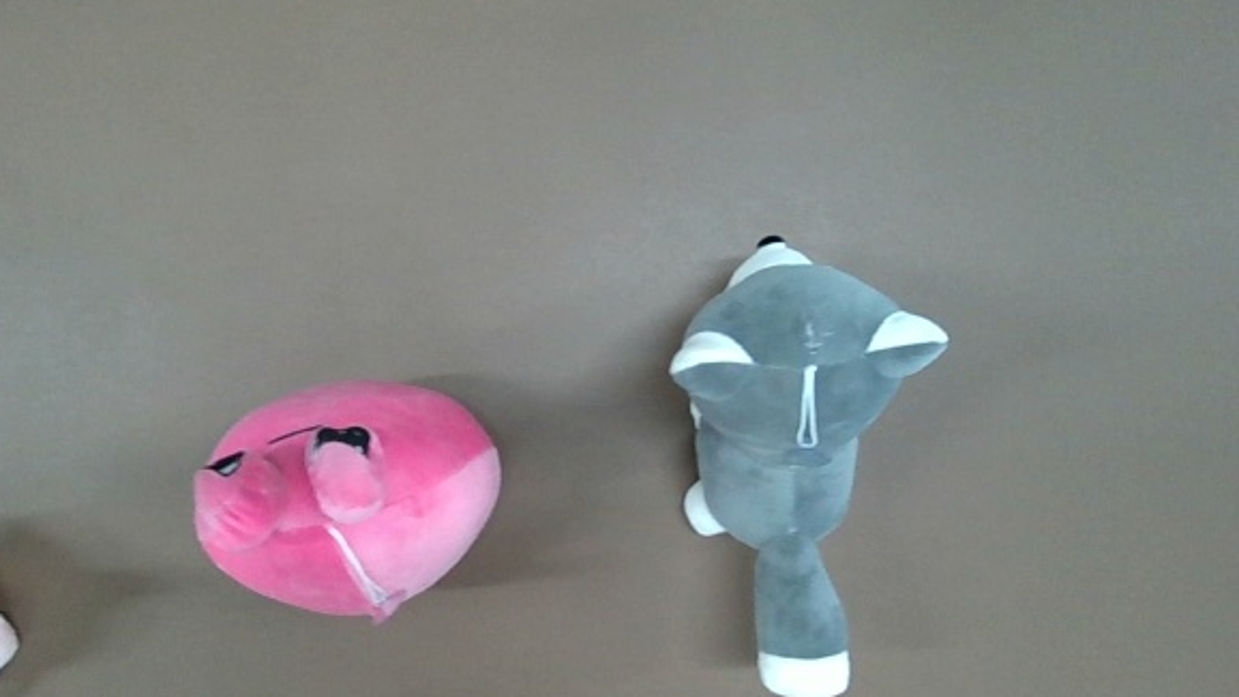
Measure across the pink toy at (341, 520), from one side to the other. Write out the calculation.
Real span ~ 14.0 cm
Edge pixels: (328, 611), (362, 382)
Span in pixels = sqrt((362 - 328)**2 + (611 - 382)**2) = 232 px
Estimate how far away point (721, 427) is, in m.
0.47
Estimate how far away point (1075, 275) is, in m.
0.56
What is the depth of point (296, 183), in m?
0.59
